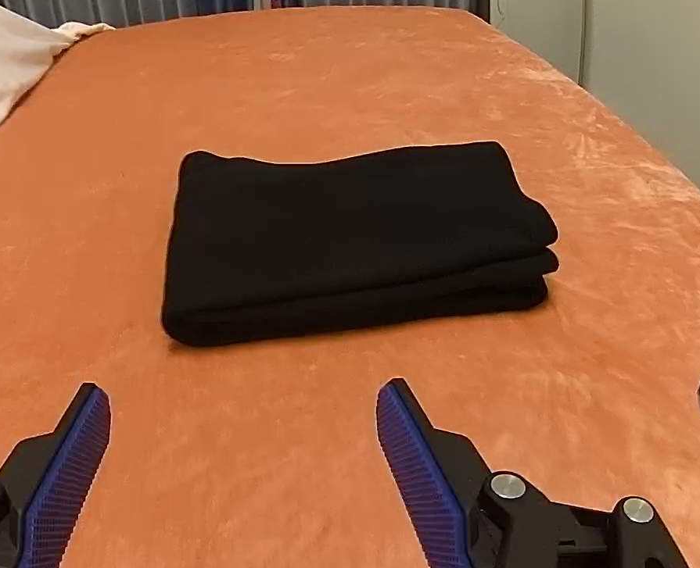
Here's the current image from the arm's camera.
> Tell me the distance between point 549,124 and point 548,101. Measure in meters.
0.111 metres
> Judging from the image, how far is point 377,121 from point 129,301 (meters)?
0.457 metres
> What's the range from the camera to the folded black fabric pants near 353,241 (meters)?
0.410 metres
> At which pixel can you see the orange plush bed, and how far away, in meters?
321,73, 0.871 metres
